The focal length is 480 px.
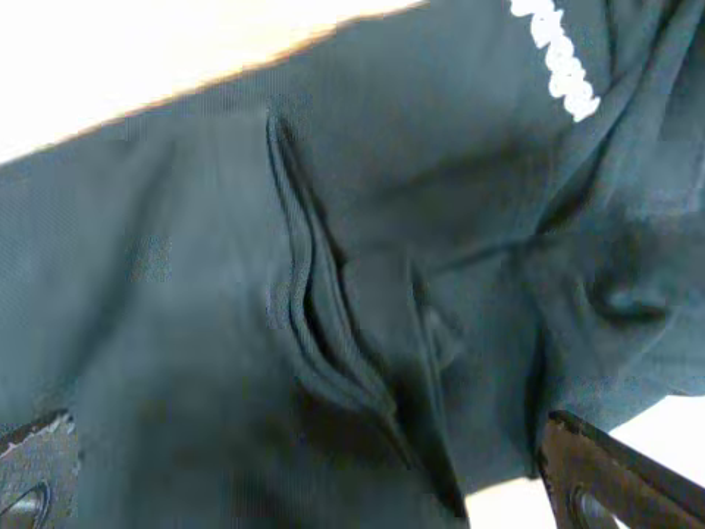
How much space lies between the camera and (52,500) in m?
0.082

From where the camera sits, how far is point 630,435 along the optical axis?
8.90 inches

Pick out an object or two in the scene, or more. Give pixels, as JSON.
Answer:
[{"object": "black shirt", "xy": [282, 294]}]

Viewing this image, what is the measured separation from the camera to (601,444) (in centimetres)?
7.9

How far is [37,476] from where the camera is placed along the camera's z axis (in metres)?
0.077

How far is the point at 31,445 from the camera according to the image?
0.247 ft
